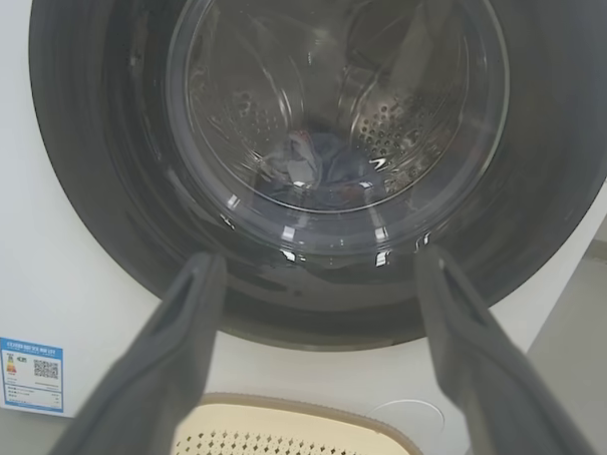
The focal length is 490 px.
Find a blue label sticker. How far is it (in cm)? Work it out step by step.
Position in the image: (28, 361)
Edges: (2, 375), (61, 375)
Size in pixels = 61 - 2 = 59 px
Real size: about 6.8 cm
Distance from the camera = focal length * real size / size in pixels = 490 * 6.8 / 59 = 56.5 cm
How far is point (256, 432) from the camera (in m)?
0.54
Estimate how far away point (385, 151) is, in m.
0.48
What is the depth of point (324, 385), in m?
0.57
